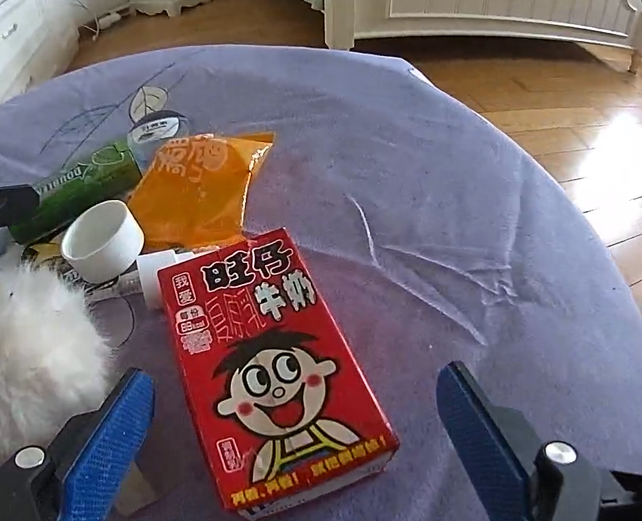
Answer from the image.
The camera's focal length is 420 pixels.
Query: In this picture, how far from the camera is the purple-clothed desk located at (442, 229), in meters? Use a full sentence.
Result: The depth of the purple-clothed desk located at (442, 229) is 0.175 meters.
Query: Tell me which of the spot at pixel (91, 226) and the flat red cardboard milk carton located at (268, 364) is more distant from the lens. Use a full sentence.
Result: Measured from the camera, the farther of the spot at pixel (91, 226) and the flat red cardboard milk carton located at (268, 364) is the spot at pixel (91, 226).
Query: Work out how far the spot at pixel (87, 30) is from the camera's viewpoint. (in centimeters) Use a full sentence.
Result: In this image, the depth of the spot at pixel (87, 30) is roughly 186.1 centimeters.
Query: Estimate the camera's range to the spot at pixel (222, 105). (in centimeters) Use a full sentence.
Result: Looking through the camera, the spot at pixel (222, 105) is about 24.6 centimeters away.
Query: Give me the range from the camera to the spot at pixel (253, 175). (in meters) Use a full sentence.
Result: Seen from the camera, the spot at pixel (253, 175) lies at a depth of 0.185 meters.
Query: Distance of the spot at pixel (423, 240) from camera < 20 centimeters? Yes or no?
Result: Yes.
